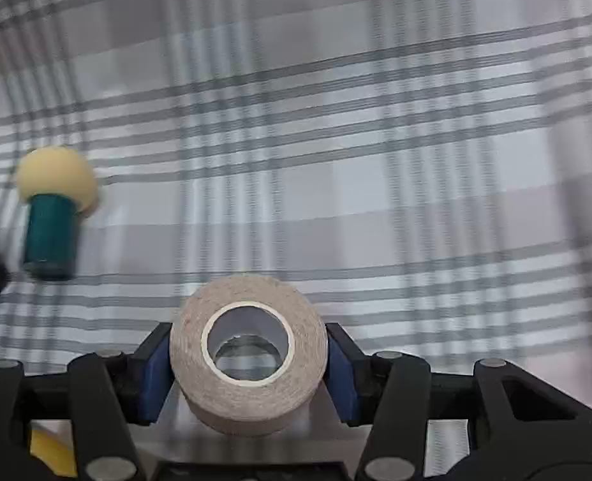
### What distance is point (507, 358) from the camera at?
17.8 centimeters

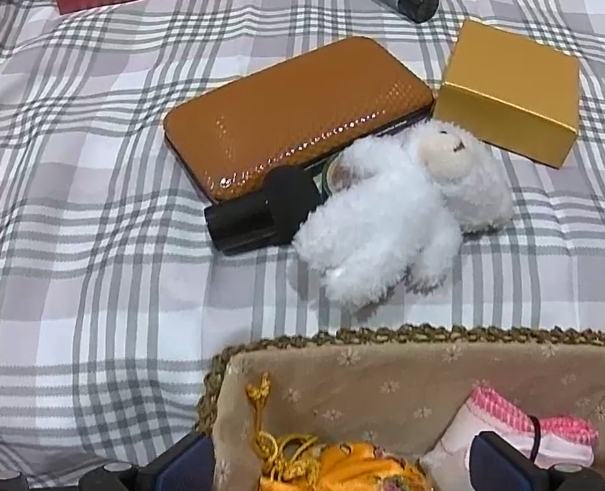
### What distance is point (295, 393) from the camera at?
22.0 centimeters

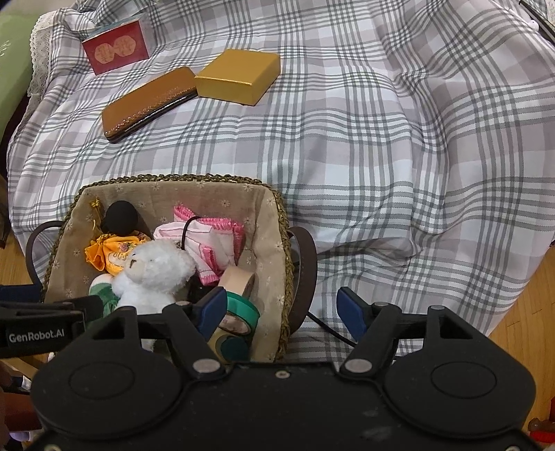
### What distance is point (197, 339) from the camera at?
6.8 centimeters

